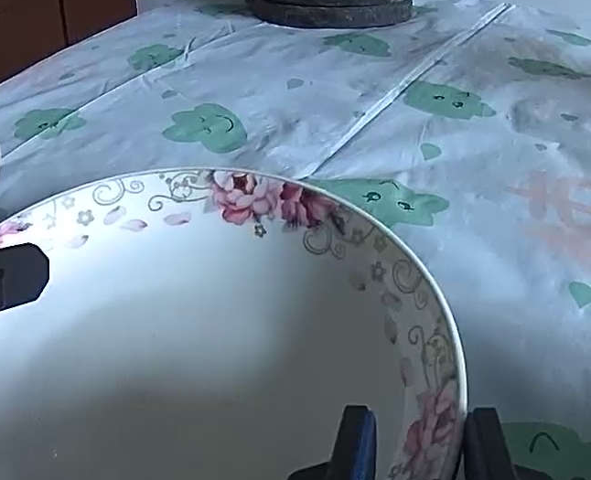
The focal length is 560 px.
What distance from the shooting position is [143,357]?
7.05 inches

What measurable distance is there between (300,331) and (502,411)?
0.229 feet

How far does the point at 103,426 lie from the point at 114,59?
361 millimetres

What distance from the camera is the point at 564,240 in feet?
0.752

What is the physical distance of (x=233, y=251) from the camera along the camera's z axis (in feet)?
0.659

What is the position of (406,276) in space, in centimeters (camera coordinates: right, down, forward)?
(3.2, 1.1, 16.0)

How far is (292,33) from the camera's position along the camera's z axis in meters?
0.470

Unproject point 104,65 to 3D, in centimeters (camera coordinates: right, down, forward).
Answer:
(-16.3, -14.3, 43.3)

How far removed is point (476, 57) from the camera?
419 millimetres

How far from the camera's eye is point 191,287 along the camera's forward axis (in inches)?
7.79

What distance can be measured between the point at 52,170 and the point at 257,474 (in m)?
0.223

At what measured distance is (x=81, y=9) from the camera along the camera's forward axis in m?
2.063

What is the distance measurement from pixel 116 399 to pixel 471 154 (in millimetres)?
217

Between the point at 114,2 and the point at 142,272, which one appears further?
the point at 114,2

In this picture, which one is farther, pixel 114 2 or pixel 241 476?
pixel 114 2

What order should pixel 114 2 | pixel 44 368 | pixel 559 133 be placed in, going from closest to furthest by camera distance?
1. pixel 44 368
2. pixel 559 133
3. pixel 114 2

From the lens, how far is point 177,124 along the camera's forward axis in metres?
0.331

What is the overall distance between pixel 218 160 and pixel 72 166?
86 mm

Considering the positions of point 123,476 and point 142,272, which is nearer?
point 123,476

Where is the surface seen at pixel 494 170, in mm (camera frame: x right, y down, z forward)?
(102, -37, 278)

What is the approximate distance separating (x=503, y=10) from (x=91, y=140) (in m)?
0.465

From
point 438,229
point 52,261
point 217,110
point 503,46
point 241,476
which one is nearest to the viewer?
point 241,476

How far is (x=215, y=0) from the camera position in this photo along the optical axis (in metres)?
0.589
